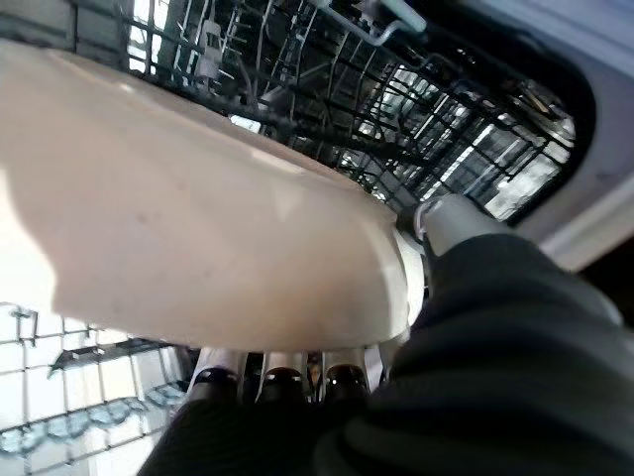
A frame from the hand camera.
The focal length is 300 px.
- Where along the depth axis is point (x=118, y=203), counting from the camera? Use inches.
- 3in
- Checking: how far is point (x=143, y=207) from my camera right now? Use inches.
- 3in
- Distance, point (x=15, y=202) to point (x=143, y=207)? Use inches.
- 1in
